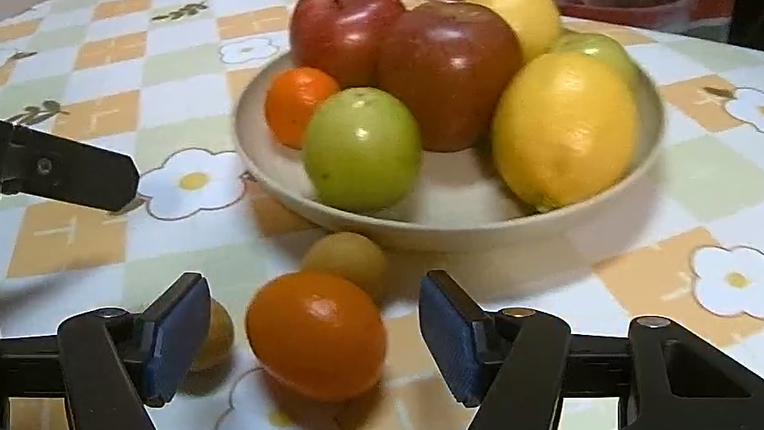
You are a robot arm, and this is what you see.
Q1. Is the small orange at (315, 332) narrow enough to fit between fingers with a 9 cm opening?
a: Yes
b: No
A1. a

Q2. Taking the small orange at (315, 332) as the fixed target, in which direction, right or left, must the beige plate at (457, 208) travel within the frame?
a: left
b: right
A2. a

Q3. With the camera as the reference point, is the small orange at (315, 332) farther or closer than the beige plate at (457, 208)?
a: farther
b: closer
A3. b

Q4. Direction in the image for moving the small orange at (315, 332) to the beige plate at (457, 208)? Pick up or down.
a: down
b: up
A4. b

